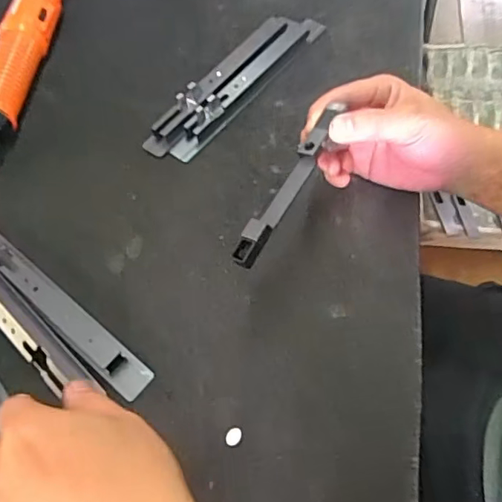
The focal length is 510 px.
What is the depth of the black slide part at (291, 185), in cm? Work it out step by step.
Edges: (340, 102), (237, 264)
True size ≈ 13.5 cm
Size in pixels = √((340 - 237)² + (264 - 102)²) = 192 px
Depth = focal length · true size / size in pixels = 510 · 13.5 / 192 = 35.9 cm
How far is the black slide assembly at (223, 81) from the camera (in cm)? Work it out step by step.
Edges: (154, 156), (294, 20)
True size ≈ 19.4 cm
Size in pixels = √((294 - 154)² + (156 - 20)²) = 195 px
Depth = focal length · true size / size in pixels = 510 · 19.4 / 195 = 50.7 cm
